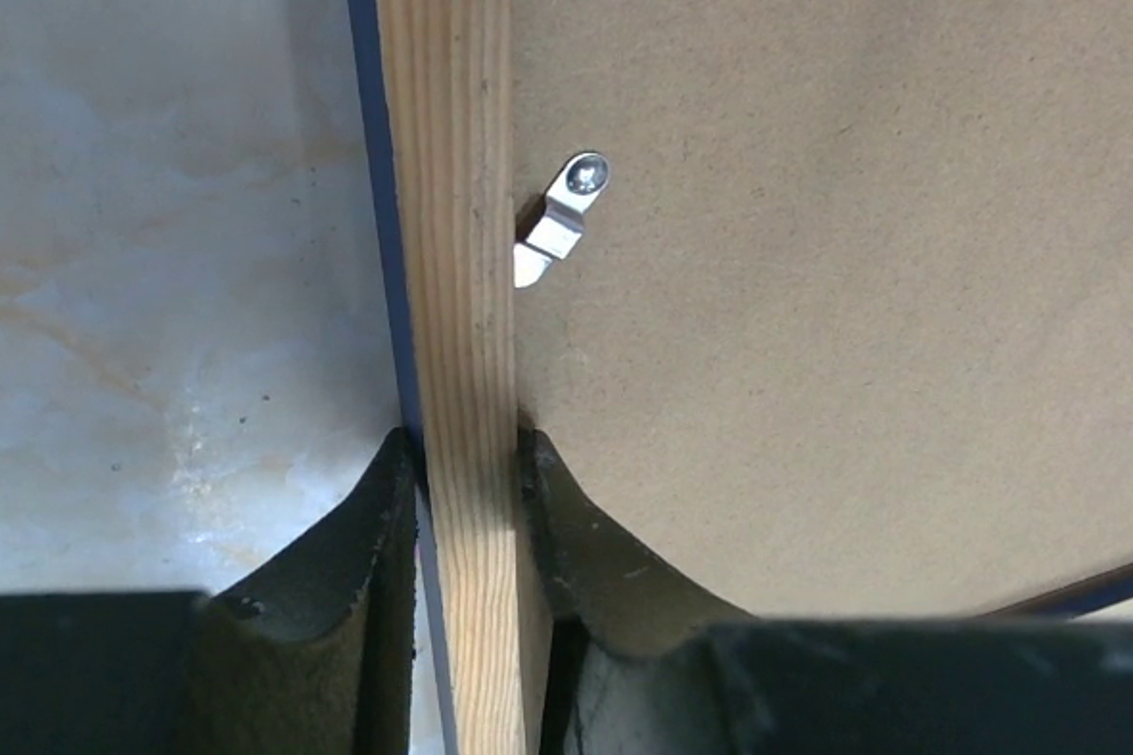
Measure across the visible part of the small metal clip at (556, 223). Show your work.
Physical size ≈ 2.5 cm
Edges: (516, 286), (601, 154)
Size in the image = √((601 - 516)² + (286 - 154)²) = 157 px
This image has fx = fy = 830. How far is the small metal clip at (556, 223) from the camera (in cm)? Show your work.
Depth = focal length × physical size / size in the image = 830 × 2.5 / 157 = 13.2 cm
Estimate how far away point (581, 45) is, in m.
0.113
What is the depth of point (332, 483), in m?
0.154
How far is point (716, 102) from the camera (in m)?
0.125
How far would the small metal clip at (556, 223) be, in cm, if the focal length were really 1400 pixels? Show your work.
Depth = focal length × physical size / size in the image = 1400 × 2.5 / 157 = 22.3 cm
